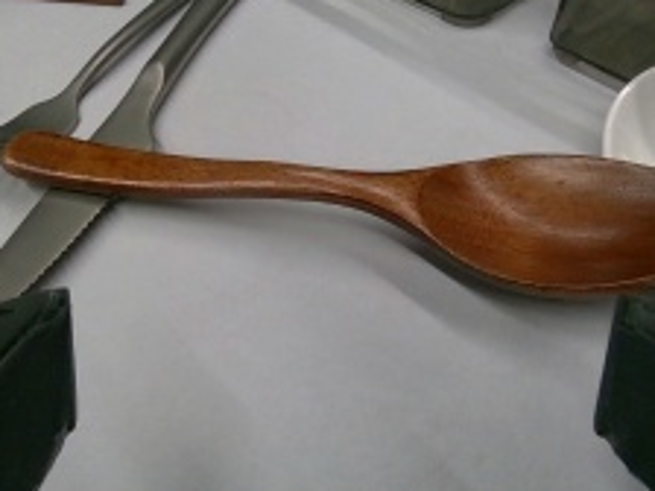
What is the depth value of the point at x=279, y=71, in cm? Looks like 22.0 cm.
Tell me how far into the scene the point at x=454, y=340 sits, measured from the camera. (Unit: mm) Maybe 147 mm.
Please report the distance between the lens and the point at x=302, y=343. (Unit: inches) It's 5.8 in away.
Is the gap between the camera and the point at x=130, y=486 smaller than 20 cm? Yes
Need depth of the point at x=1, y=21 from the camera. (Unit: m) Its depth is about 0.253 m.
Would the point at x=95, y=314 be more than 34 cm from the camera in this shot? No
